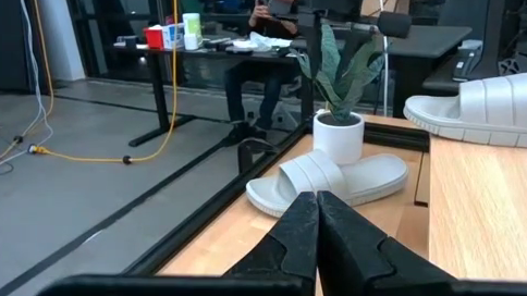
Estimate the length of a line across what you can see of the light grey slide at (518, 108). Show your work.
Physical span ~ 7.7 cm
Edge pixels: (515, 145), (521, 74)
Span in pixels = sqrt((521 - 515)**2 + (145 - 74)**2) = 71 px
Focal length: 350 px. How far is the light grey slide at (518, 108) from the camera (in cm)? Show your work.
Depth = focal length * physical span / span in pixels = 350 * 7.7 / 71 = 38.0 cm
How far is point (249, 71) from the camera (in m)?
2.722
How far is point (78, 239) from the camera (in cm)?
188.7
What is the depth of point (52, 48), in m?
4.618
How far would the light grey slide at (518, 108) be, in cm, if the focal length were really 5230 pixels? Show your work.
Depth = focal length * physical span / span in pixels = 5230 * 7.7 / 71 = 567.2 cm
